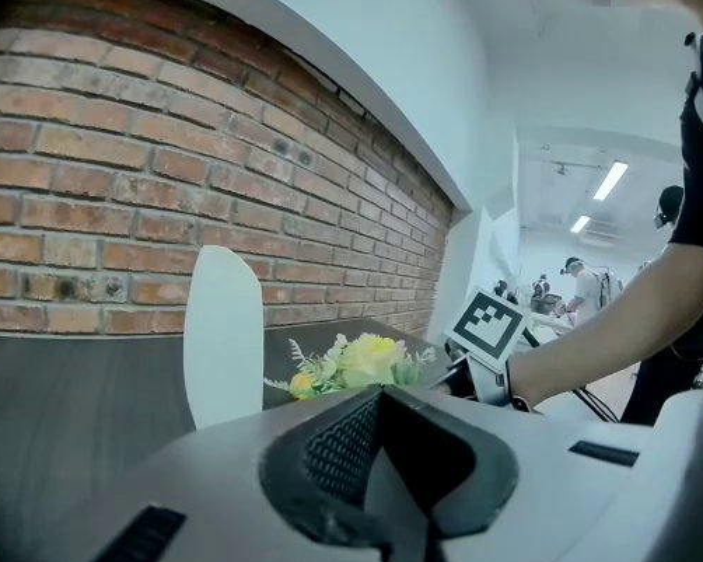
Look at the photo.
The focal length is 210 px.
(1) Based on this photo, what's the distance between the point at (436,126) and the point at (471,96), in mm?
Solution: I'd say 639 mm.
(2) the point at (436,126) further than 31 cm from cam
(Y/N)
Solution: Y
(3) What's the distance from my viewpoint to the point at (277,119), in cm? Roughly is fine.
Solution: I'd estimate 43 cm.
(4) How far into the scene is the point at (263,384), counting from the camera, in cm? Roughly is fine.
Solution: Roughly 31 cm.
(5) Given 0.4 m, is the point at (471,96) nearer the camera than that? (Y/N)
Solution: N
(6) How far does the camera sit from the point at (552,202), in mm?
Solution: About 2889 mm.
